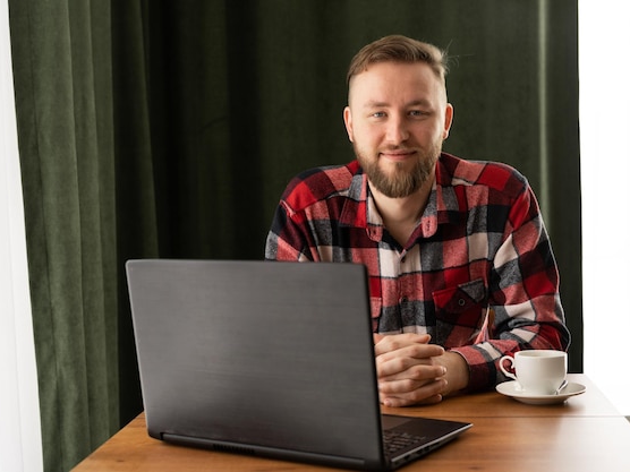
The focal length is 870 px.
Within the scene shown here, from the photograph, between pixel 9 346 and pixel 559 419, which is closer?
pixel 559 419

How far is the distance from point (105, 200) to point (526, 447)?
174 centimetres

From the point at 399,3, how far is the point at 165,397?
2.33 meters

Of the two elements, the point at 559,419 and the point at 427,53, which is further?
the point at 427,53

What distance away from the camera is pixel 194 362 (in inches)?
43.8

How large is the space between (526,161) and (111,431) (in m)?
1.73

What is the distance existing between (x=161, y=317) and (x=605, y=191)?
2301mm

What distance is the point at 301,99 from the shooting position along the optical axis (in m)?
3.22

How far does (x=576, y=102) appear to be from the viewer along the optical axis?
3133mm

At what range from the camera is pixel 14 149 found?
207cm

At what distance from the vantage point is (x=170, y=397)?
1.16 metres

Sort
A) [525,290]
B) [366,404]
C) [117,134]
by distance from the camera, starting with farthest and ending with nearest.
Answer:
1. [117,134]
2. [525,290]
3. [366,404]

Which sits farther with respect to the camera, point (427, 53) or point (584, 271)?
point (584, 271)

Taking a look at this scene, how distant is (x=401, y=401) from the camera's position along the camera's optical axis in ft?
4.41

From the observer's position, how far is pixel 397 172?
186 centimetres

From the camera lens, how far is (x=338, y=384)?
101cm

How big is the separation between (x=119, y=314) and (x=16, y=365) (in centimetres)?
87

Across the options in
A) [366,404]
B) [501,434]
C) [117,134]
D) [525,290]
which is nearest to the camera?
[366,404]

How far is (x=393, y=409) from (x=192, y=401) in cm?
35

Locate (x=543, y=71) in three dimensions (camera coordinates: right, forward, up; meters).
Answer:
(0.82, 3.14, 0.59)

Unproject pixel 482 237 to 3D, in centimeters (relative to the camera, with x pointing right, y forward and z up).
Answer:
(36, 187, 0)

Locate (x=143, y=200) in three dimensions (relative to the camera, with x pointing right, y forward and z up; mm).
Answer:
(-570, 2881, 117)

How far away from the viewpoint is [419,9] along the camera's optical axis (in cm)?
318
